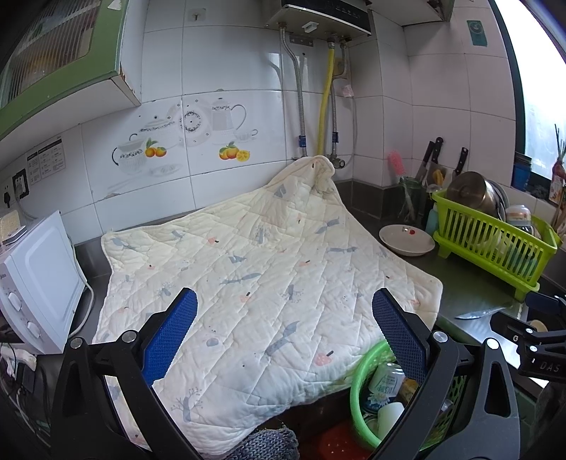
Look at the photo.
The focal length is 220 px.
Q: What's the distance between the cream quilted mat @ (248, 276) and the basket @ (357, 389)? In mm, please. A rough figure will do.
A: 352
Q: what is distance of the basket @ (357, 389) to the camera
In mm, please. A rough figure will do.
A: 272
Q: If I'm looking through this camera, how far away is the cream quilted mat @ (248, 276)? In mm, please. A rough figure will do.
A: 513
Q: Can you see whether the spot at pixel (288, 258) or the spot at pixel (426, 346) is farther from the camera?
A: spot at pixel (288, 258)
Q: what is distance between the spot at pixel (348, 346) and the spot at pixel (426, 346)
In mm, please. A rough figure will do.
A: 309
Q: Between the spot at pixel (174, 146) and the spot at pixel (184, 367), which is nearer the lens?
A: spot at pixel (184, 367)
